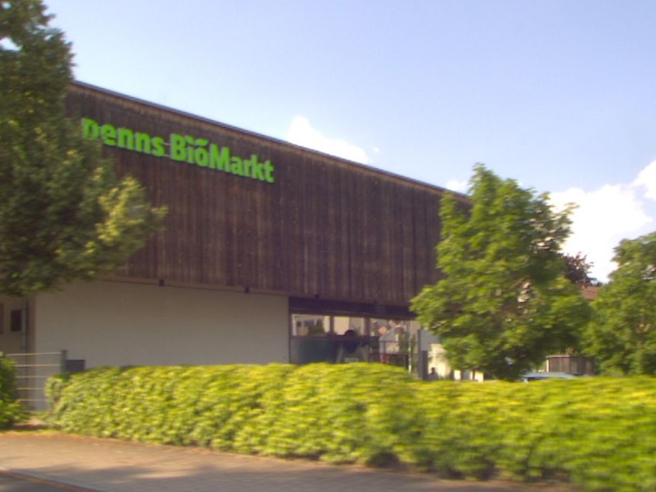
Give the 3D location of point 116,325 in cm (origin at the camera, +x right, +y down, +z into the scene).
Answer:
(-765, 275, 2846)

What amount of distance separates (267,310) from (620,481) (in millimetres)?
27740

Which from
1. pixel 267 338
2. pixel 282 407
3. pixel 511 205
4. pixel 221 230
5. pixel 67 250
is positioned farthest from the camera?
pixel 267 338

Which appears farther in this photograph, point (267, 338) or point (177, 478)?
point (267, 338)

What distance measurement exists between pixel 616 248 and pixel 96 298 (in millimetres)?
17714

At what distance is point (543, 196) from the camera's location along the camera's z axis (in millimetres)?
18310

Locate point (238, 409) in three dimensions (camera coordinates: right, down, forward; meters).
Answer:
(-1.14, 2.00, 9.96)

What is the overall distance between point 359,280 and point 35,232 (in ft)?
70.9

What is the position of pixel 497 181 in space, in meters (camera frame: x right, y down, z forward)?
(4.09, -1.48, 19.64)

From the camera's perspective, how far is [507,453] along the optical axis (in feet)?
25.0

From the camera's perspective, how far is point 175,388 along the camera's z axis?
35.5 ft

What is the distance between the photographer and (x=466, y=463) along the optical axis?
7.90 meters

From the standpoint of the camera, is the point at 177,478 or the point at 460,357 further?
the point at 460,357

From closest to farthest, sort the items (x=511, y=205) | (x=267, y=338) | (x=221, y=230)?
1. (x=511, y=205)
2. (x=221, y=230)
3. (x=267, y=338)

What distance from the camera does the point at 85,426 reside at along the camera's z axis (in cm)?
1219

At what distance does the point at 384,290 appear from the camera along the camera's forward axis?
34.1 meters

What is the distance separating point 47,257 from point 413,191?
25610mm

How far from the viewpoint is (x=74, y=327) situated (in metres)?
27.2

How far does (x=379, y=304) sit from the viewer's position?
3932 centimetres

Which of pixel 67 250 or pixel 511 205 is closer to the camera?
pixel 67 250

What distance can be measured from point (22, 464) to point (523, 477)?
5.97m

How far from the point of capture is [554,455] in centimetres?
736

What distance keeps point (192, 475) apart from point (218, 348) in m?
23.6
